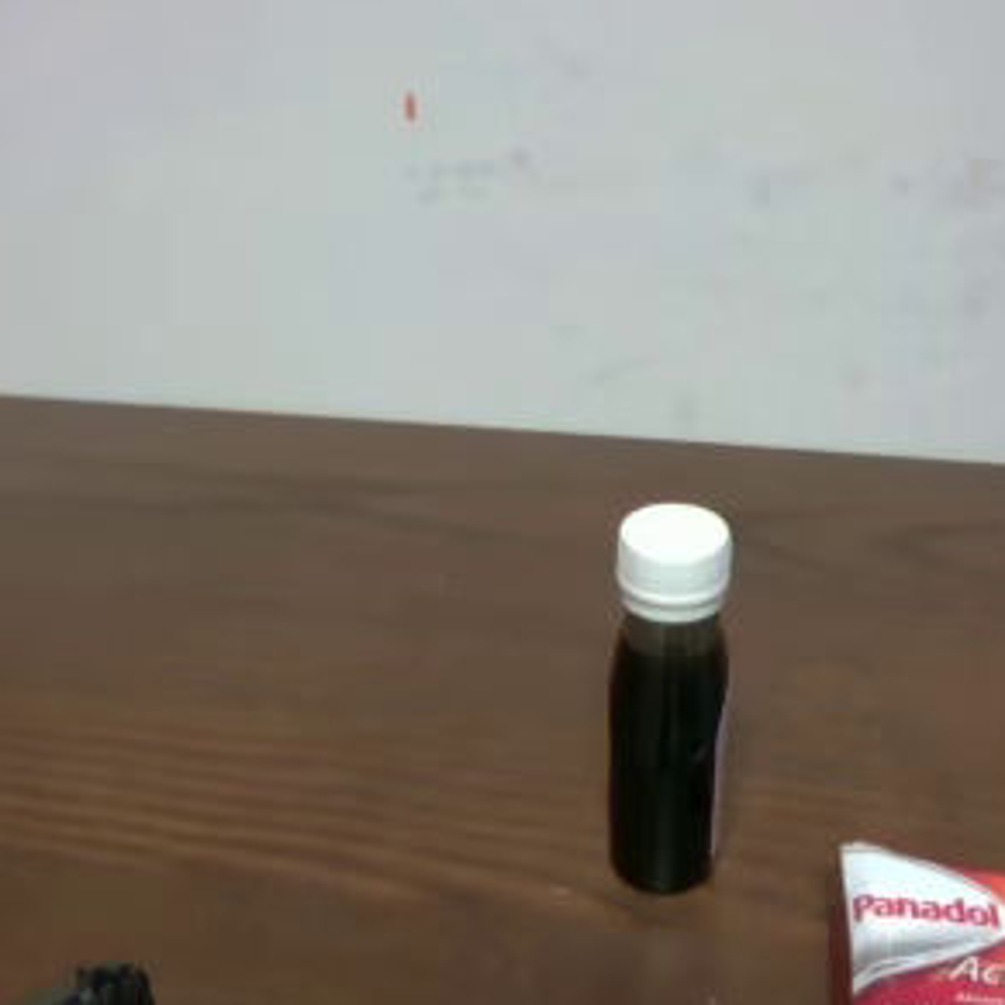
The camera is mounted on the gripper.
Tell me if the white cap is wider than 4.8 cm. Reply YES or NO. NO
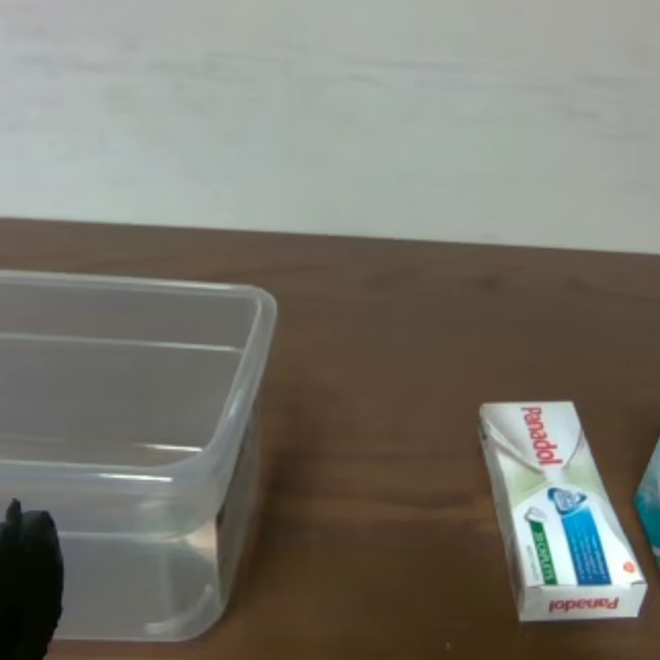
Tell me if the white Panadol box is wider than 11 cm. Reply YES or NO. NO
